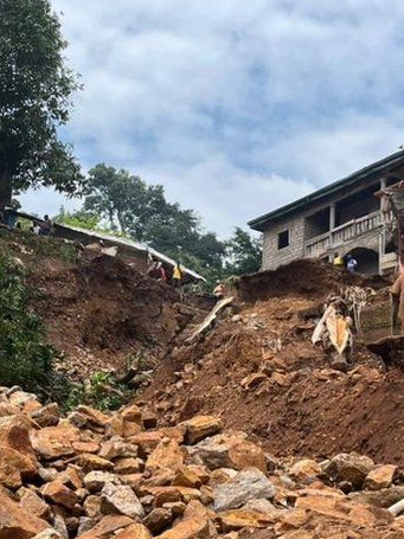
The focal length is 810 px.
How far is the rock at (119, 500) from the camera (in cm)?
511.3
